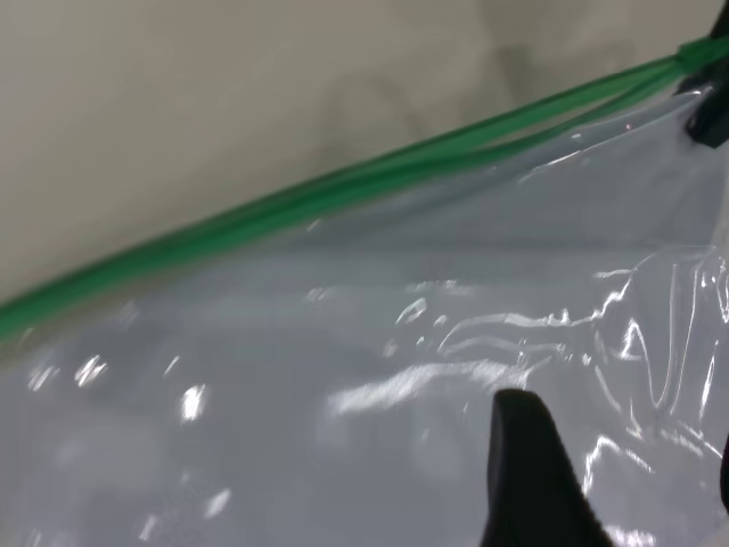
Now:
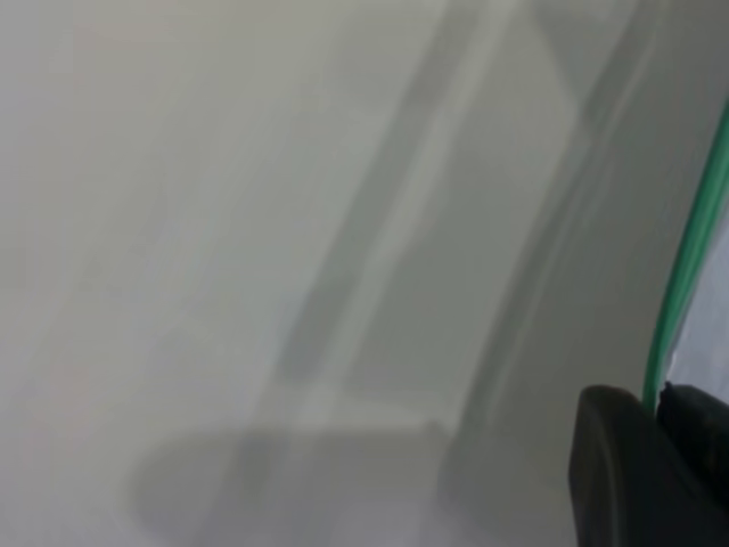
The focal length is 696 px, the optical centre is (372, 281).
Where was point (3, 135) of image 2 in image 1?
out of view
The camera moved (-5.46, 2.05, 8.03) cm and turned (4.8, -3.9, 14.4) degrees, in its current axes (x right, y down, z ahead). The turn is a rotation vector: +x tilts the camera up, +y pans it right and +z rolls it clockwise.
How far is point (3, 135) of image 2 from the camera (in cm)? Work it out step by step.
In image 1: out of view, so can't triangulate
Depth ≈ 22.4 cm
